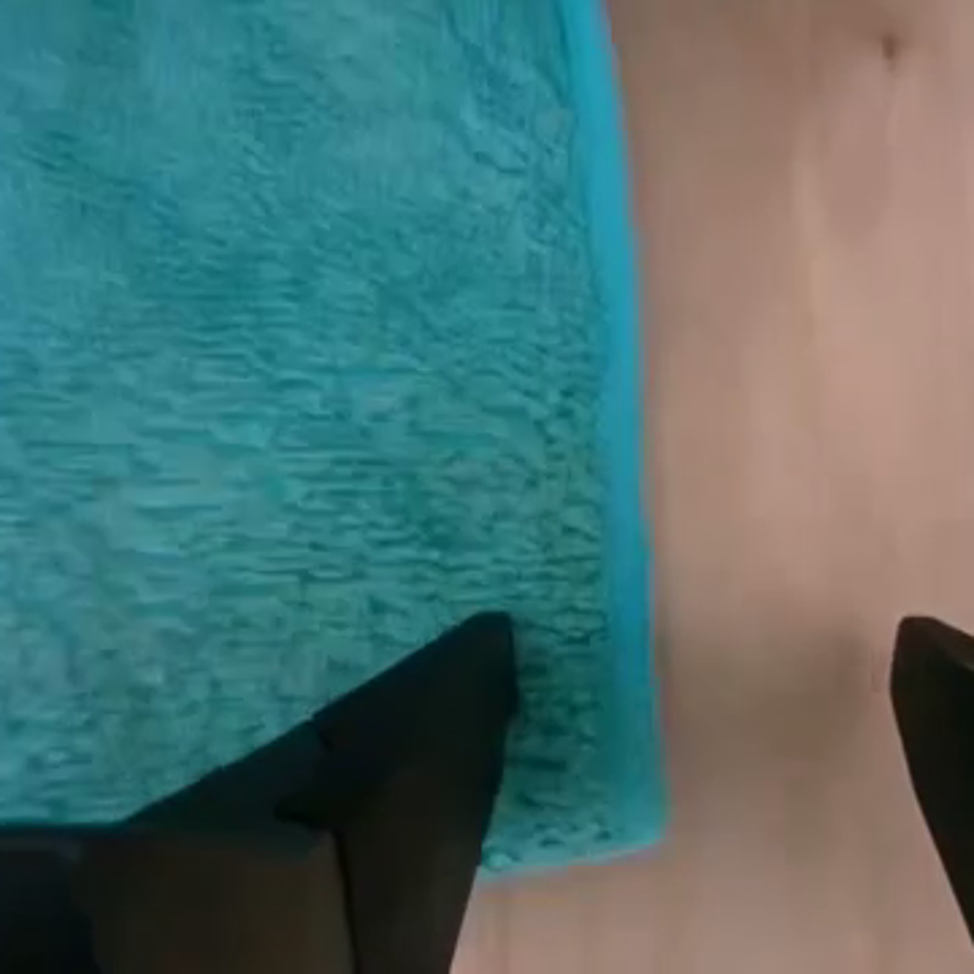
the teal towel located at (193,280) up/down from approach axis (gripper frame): 4.3cm up.
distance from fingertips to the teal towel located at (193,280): 8.0cm.
